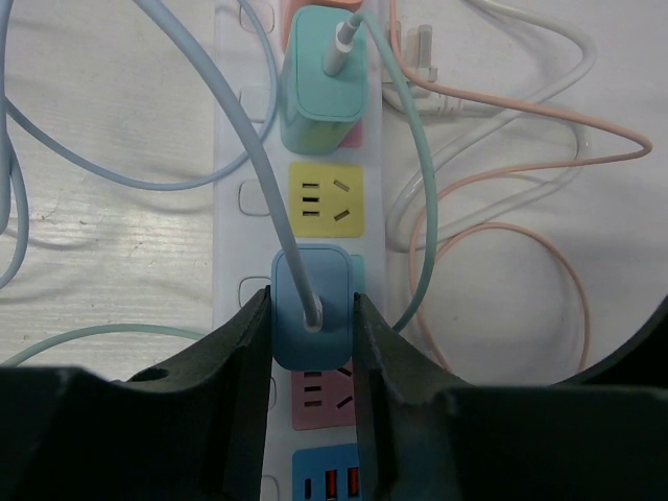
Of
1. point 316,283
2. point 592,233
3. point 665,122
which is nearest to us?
point 316,283

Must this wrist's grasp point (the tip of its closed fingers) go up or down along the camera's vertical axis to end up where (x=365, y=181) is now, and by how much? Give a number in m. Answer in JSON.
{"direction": "up", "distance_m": 0.051}

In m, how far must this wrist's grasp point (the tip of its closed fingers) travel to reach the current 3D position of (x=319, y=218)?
0.047

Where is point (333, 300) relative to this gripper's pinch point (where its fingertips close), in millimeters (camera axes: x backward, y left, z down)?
(-1, -6, 0)

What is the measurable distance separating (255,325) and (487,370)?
171mm

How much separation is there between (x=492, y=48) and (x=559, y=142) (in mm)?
72

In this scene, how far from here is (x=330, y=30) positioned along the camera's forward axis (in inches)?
5.76

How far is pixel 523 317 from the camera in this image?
240mm

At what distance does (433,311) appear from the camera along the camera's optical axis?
226mm

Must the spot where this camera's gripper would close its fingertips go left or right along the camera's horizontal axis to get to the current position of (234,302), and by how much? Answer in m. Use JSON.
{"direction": "left", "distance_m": 0.037}

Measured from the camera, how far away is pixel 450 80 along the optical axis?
238 millimetres

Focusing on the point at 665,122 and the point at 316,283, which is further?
the point at 665,122

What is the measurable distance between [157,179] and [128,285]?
0.052m

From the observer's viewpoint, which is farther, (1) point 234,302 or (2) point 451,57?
(2) point 451,57

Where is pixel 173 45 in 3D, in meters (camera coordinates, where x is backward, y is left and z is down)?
(-0.201, 0.079, -0.103)

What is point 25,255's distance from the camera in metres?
0.180

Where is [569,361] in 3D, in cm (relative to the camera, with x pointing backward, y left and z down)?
(-24.6, -14.4, 6.6)

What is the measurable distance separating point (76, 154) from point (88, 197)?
0.021 m

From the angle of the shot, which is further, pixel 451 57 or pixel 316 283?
pixel 451 57

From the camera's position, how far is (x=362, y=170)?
190 mm

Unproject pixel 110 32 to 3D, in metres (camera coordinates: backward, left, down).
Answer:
(-0.194, 0.107, -0.106)

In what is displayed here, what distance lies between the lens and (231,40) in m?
0.183

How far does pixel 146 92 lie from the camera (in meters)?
0.197

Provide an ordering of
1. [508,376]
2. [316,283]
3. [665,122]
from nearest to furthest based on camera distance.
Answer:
[316,283] < [508,376] < [665,122]

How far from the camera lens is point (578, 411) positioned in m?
0.035

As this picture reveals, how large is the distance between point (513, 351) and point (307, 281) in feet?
0.521

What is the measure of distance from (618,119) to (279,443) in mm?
311
